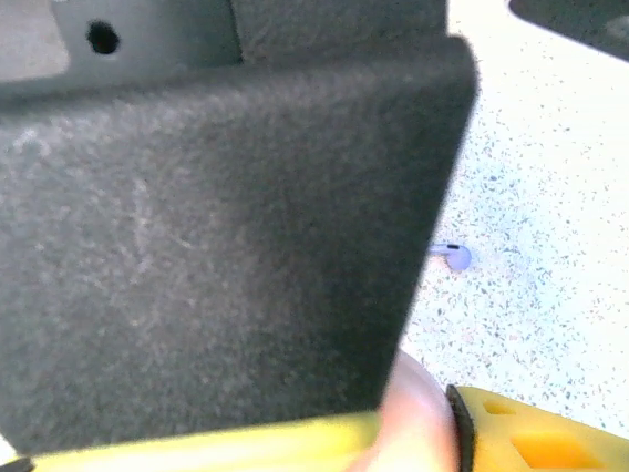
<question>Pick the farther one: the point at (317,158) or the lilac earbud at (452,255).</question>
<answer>the lilac earbud at (452,255)</answer>
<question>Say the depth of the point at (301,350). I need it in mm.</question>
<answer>approx. 48 mm</answer>
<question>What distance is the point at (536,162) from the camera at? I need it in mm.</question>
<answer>approx. 323 mm</answer>
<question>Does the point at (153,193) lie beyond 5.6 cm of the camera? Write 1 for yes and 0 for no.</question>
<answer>0</answer>
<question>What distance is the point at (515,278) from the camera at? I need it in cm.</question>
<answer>approx. 29.0 cm</answer>
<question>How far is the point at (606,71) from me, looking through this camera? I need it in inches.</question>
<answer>approx. 14.3 in</answer>
